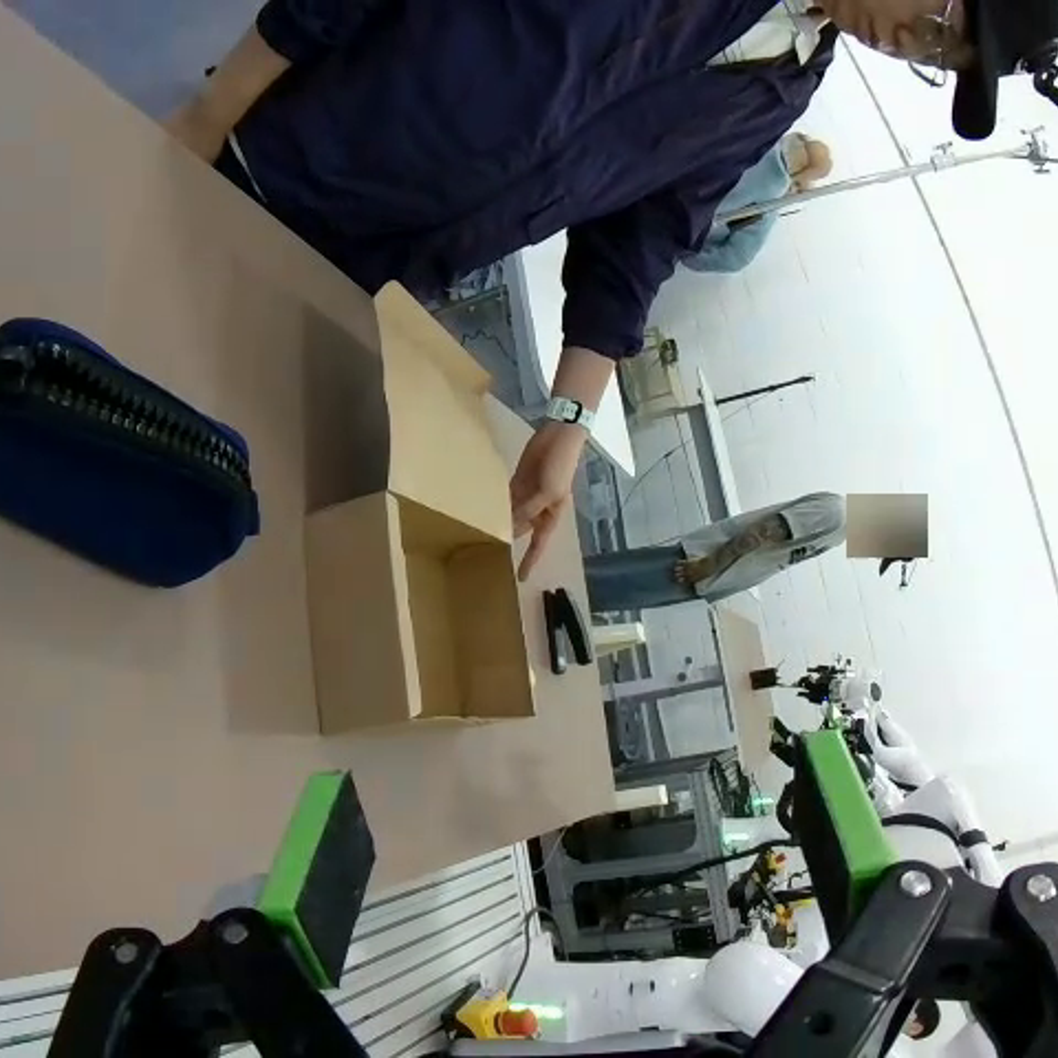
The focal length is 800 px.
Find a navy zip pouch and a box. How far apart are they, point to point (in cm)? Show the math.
Navy zip pouch: at (58, 439), depth ≈ 35.1 cm
Box: at (395, 552), depth ≈ 60.9 cm
Difference across the image ≈ 14.2 cm
Depth difference = 60.9 − 35.1 = 25.8 cm
Total distance = √(difference across the image² + depth difference²) = √(14.2² + 25.8²) = 29.4 cm
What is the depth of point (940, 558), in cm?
397.1
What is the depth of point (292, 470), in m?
0.640
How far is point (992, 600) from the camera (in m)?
3.798
